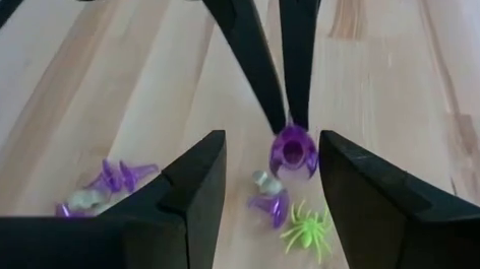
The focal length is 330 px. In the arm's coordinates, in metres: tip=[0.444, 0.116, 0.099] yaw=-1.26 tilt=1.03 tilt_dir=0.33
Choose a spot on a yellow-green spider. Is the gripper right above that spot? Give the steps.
Yellow-green spider: pixel (310, 227)
Going straight down, the gripper lands at: (281, 149)
Offset right in the picture ≈ 0.021 m
Offset up in the picture ≈ 0.003 m
Picture right, in the arm's axes = (cos(yaw), sin(yaw)) = (cos(-1.26), sin(-1.26)) = (0.306, -0.952)
Picture up, in the arm's axes = (-sin(yaw), cos(yaw)) = (0.952, 0.306)
Move = offset right × picture right + offset up × picture up = 0.021 × (0.306, -0.952) + 0.003 × (0.952, 0.306) = (0.009, -0.019) m
Goal = tip + move = (0.444, 0.116) + (0.009, -0.019) = (0.453, 0.097) m
Distance to move = √(0.009² + (-0.019)²) = 0.021 m
Lined up (within 0.02 m)? 0.021 ≥ 0.02, so no
